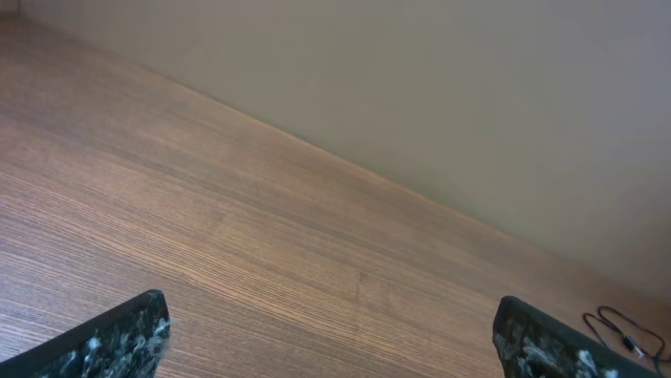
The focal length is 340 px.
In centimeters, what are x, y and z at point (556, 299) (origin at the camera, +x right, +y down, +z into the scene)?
(35.9, 17.9, 55.0)

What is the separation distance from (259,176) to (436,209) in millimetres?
342

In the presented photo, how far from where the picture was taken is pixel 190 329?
0.836ft

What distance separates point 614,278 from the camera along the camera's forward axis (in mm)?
741

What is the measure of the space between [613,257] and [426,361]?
2.086 ft

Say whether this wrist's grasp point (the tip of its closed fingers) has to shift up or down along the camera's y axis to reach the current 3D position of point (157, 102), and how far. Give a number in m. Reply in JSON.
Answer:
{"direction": "up", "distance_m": 0.167}

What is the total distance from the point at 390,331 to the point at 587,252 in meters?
0.609

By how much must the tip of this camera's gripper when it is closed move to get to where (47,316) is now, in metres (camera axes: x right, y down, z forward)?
(-0.188, 0.049, 0.125)

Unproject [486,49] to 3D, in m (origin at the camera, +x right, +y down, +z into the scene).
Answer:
(0.244, -0.226, 0.546)

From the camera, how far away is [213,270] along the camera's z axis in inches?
12.12

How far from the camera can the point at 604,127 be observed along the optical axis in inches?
23.24

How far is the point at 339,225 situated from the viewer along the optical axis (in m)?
0.457

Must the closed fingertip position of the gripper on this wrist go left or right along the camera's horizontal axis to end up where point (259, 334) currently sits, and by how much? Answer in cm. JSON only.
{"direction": "left", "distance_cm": 6.2}

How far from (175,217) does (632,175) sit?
772mm

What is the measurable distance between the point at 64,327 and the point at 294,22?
500mm

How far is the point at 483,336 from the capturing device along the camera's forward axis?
0.396 meters

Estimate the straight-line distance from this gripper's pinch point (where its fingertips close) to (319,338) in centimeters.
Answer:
22.5

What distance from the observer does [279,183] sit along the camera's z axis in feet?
1.566

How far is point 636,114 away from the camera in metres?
0.575

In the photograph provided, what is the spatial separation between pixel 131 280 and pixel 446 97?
53.1 cm

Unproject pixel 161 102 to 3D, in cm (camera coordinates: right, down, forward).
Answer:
(-26.8, -13.5, 52.0)

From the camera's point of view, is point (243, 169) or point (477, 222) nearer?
point (243, 169)

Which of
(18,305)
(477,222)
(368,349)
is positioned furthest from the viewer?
(477,222)

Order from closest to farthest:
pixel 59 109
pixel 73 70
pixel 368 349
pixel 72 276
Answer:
pixel 72 276 → pixel 368 349 → pixel 59 109 → pixel 73 70

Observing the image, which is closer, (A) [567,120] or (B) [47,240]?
(B) [47,240]

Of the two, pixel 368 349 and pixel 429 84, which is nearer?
pixel 368 349

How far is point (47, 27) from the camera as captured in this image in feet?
1.830
